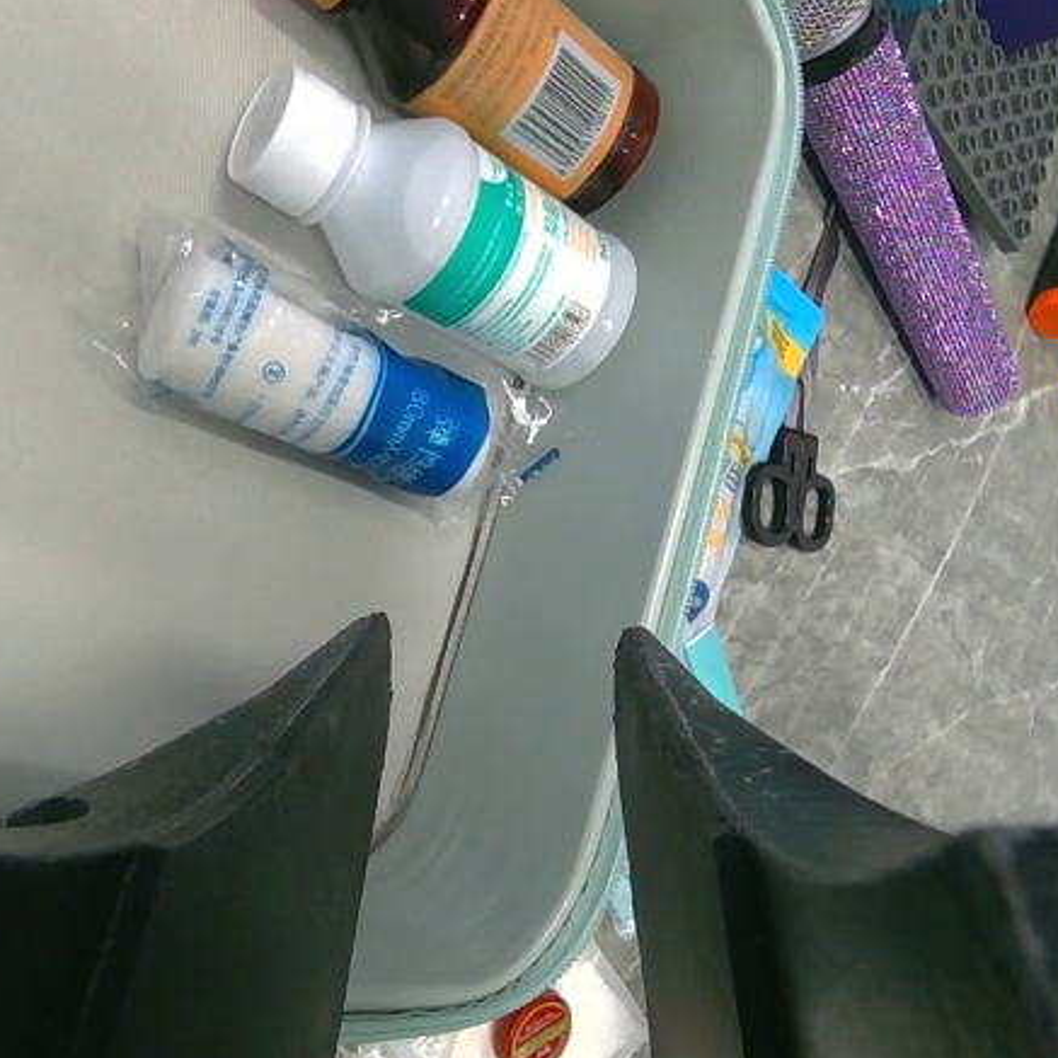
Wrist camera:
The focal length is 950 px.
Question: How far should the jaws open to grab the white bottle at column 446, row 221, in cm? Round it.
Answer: approximately 4 cm

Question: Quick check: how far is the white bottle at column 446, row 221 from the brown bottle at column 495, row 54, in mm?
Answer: approximately 43 mm

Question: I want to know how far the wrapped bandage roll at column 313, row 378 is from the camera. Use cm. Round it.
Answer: approximately 21 cm

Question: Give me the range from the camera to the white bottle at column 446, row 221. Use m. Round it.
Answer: approximately 0.21 m

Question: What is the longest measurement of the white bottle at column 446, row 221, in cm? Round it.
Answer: approximately 10 cm

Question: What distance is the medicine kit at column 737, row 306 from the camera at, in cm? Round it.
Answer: approximately 23 cm

